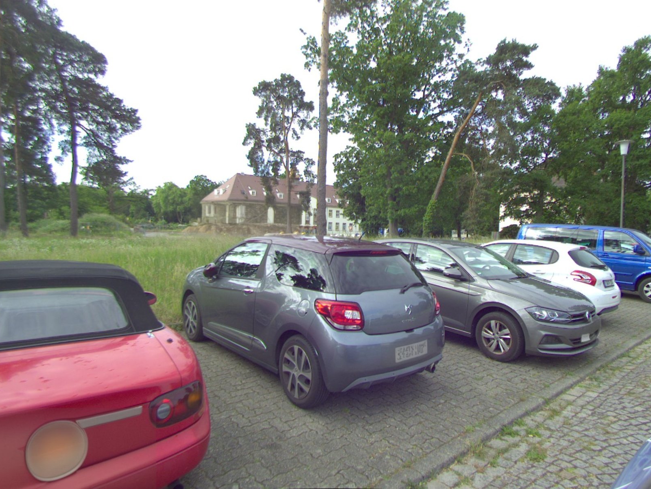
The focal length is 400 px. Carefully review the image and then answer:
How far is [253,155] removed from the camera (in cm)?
5374

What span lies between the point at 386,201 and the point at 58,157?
31.5 m

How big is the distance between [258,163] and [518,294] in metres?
51.8

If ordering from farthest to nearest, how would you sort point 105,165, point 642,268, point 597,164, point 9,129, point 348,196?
1. point 348,196
2. point 597,164
3. point 9,129
4. point 105,165
5. point 642,268

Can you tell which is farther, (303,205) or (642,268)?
(303,205)

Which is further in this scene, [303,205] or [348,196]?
[348,196]

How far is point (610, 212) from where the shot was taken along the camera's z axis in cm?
5416

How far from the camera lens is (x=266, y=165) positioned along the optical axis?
53.6 meters

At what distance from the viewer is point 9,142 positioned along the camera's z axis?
140ft

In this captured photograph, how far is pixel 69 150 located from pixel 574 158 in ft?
173

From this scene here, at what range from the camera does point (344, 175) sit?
70.6 metres

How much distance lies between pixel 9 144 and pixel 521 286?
52.4 meters

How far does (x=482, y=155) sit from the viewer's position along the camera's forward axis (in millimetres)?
40451

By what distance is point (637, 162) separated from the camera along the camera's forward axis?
46.9 metres

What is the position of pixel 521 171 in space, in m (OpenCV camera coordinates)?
(22.37, -7.98, 45.27)

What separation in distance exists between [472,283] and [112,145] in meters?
45.9

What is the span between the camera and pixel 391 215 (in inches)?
1681

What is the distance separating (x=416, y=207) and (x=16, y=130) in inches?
1497

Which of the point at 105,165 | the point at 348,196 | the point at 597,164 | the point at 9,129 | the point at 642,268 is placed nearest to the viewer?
the point at 642,268

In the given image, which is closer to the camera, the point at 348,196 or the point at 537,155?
the point at 537,155

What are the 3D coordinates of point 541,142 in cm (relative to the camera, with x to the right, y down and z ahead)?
(2687, -1214, 4939)

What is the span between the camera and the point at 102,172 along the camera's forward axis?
42.7 m

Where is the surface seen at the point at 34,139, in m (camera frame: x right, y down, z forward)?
(-28.71, -10.01, 40.57)
